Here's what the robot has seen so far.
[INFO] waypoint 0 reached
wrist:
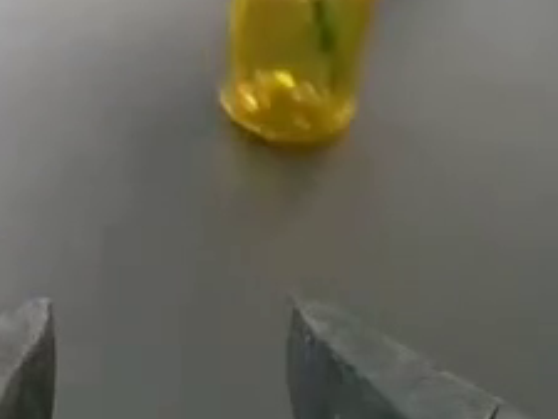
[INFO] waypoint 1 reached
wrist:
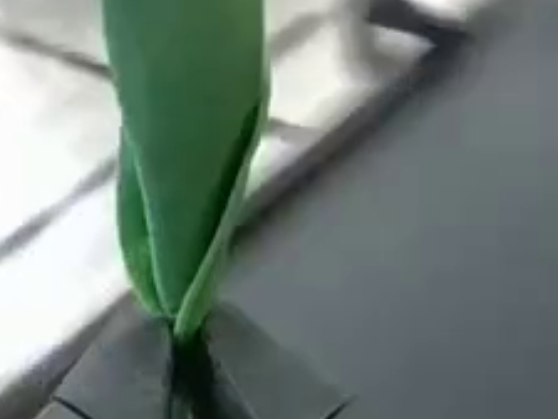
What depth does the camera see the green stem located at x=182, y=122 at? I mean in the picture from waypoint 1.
0.097m
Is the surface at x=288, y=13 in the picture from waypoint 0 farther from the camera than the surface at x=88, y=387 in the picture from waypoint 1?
yep
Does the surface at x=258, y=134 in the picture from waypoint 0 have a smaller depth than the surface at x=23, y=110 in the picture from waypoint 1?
yep
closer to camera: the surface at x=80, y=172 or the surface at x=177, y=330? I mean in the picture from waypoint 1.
the surface at x=177, y=330
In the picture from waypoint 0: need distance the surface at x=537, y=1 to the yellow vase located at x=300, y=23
0.204m
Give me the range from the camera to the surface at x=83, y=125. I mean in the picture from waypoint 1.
2.610m
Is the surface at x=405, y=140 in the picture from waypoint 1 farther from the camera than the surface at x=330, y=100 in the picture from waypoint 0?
yep
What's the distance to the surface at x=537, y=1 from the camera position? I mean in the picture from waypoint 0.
0.484m
